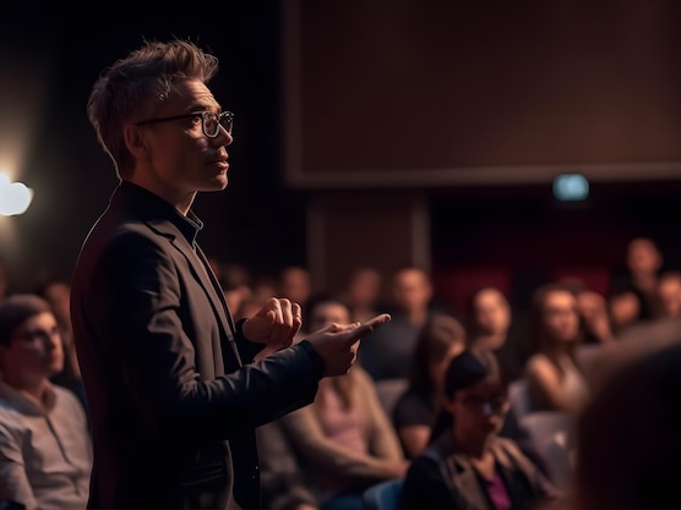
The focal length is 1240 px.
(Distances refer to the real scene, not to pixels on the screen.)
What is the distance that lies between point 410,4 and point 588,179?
165 centimetres

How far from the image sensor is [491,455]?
129 inches

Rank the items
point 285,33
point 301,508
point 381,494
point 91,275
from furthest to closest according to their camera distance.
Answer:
point 285,33
point 301,508
point 381,494
point 91,275

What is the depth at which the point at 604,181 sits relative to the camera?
8.16 meters

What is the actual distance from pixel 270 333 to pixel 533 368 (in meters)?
3.01

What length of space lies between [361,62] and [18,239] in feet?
8.26

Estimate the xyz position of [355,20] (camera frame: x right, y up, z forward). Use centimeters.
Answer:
(10, 157, 825)

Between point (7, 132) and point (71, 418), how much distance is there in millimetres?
4997

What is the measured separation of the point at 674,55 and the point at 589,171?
92 centimetres

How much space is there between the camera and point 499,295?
17.1 feet

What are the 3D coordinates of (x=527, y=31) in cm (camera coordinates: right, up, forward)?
(123, 148, 815)

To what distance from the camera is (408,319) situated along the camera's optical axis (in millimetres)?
5889

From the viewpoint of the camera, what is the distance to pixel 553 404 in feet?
15.0

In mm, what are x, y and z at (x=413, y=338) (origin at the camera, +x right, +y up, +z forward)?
(328, -375, 5576)

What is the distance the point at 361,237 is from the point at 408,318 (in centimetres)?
252

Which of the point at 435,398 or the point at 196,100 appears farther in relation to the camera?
the point at 435,398

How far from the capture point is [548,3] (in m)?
8.12

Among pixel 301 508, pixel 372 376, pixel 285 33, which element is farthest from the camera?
pixel 285 33

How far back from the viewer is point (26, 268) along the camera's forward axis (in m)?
7.81

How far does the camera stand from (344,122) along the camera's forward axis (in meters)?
8.28

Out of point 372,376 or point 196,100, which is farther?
point 372,376

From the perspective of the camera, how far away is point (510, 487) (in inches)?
128
